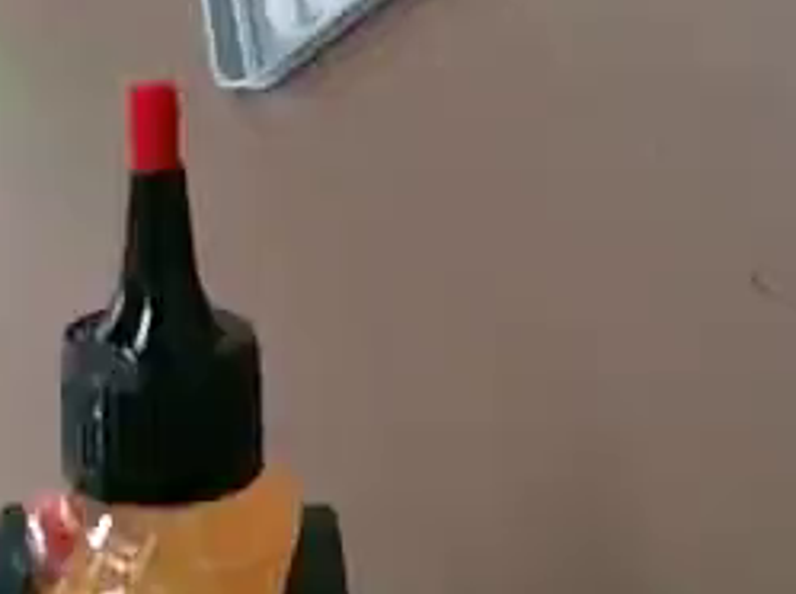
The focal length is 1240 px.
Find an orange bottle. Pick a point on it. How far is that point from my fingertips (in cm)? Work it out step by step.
Where the fingertips would meet: at (176, 556), depth ≈ 15.6 cm
Orange bottle: at (171, 531), depth ≈ 12.7 cm
Forward = object depth − fingertip depth = 12.7 − 15.6 = -2.9 cm
Right of the fingertips ≈ 0.1 cm
Down from the fingertips ≈ -1.3 cm
Distance = √(forward² + right² + down²) = √((-2.9)² + 0.1² + (-1.3)²) = 3.2 cm
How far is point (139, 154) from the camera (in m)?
0.131
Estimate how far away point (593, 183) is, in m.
0.363
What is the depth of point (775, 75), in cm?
34.1
